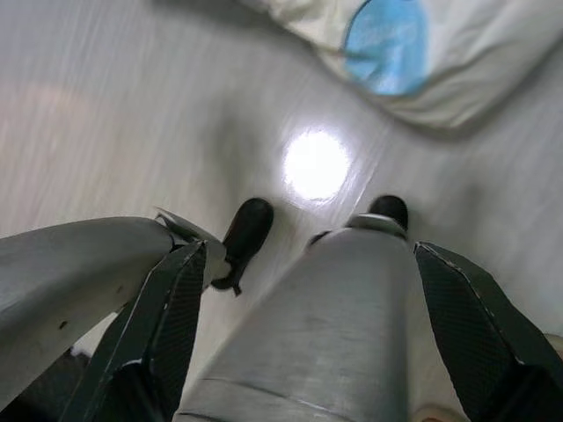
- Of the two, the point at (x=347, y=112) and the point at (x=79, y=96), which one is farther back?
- The more distant is the point at (x=79, y=96).
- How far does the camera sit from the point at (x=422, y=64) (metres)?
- Depth: 0.290 m.
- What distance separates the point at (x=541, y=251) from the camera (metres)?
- The depth is 0.606 m.
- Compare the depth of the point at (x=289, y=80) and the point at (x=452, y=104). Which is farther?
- I'd go with the point at (x=289, y=80).
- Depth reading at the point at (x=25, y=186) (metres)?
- 0.846 m or so.
